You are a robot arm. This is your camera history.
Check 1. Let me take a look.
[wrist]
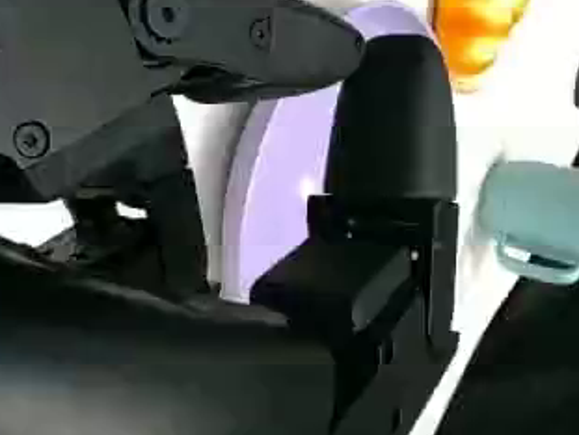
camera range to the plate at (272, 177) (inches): 12.4
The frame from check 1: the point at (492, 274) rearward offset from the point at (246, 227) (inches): 12.3
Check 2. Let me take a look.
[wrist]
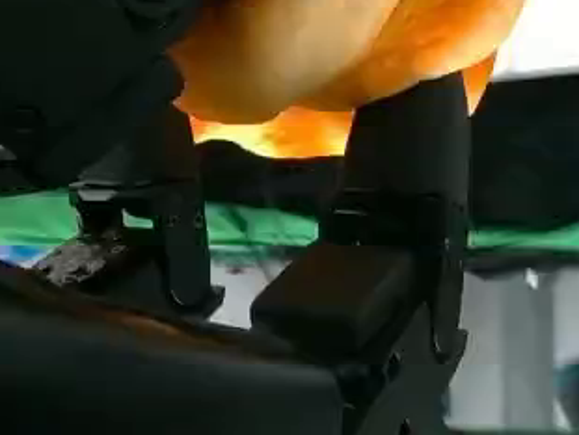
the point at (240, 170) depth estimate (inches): 28.7
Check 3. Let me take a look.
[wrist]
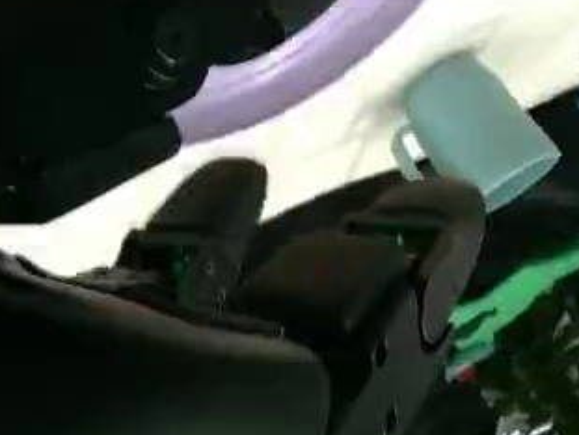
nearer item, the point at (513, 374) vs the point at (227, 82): point at (227, 82)
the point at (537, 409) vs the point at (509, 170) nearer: point at (509, 170)
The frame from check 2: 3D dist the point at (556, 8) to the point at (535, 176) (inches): 16.5
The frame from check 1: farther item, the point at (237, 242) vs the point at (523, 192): point at (523, 192)
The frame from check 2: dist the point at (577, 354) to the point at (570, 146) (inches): 26.6
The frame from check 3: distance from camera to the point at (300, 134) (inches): 18.5
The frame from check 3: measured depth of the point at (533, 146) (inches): 19.0
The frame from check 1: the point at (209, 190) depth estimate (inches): 11.8
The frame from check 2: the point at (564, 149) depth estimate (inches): 27.4
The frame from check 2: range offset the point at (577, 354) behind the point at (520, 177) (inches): 21.7
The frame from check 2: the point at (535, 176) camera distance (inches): 27.4
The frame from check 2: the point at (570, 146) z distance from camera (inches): 27.4
